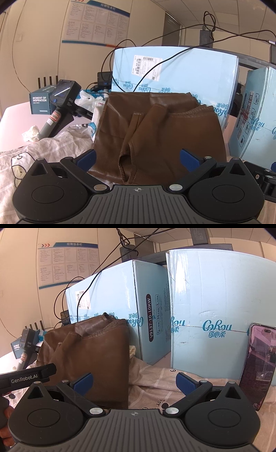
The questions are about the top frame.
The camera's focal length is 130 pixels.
> For the small teal box at x=40, y=103 and the pale printed cotton sheet at x=57, y=146, which is farther from the camera?
the small teal box
> In terms of distance to the camera, which is greater: the point at x=80, y=180 or the point at x=74, y=92?
The point at x=74, y=92 is more distant.
> The point at x=89, y=55 nearer to the lens than the crumpled white tissue at x=32, y=133? Yes or no?
no
> Would you say the point at x=98, y=170 or the large light-blue cardboard box at x=181, y=72 is farther from the camera?
Farther: the large light-blue cardboard box at x=181, y=72
> Could you tell me how far apart the large light-blue cardboard box at x=181, y=72 and the pale printed cotton sheet at x=57, y=146 really are, in inches?
That's roughly 13.9 inches.
> Are the camera and the point at x=67, y=42 separated by more than 27 inches? Yes or no?
yes
